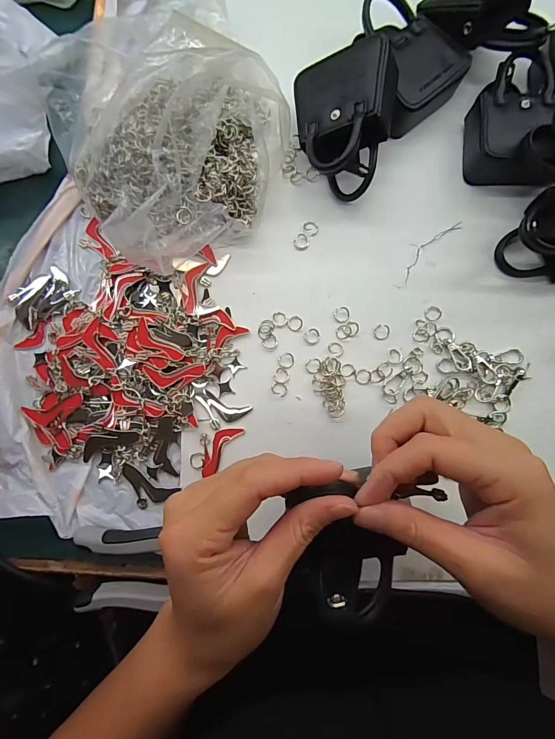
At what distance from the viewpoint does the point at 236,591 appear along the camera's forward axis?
163 mm

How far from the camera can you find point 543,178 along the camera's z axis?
0.930 feet

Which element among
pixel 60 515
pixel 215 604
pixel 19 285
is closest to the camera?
pixel 215 604

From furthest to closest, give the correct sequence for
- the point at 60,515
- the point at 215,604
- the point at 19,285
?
the point at 19,285
the point at 60,515
the point at 215,604

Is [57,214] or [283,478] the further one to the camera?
[57,214]

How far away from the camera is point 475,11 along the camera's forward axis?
0.287 meters

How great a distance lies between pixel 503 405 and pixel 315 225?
0.699ft

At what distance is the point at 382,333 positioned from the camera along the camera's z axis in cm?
30.1

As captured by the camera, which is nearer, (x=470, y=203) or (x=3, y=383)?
(x=3, y=383)

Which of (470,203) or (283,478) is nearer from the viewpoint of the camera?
(283,478)

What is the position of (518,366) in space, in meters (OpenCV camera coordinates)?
(0.195, -0.002, 0.297)

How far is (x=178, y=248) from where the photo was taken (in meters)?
0.279

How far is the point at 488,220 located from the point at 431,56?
141mm

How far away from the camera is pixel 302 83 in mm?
295

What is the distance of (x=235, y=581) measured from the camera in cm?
16.5

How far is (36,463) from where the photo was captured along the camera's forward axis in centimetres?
27.3

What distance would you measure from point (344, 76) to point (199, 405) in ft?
0.893

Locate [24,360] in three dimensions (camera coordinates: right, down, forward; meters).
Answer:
(-0.205, -0.007, 0.298)

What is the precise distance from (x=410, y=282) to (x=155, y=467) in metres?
0.256

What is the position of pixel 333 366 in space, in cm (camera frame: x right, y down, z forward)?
(4.5, -0.2, 29.6)

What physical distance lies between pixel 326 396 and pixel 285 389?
0.033 metres

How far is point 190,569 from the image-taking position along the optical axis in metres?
0.156

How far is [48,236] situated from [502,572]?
14.94 inches
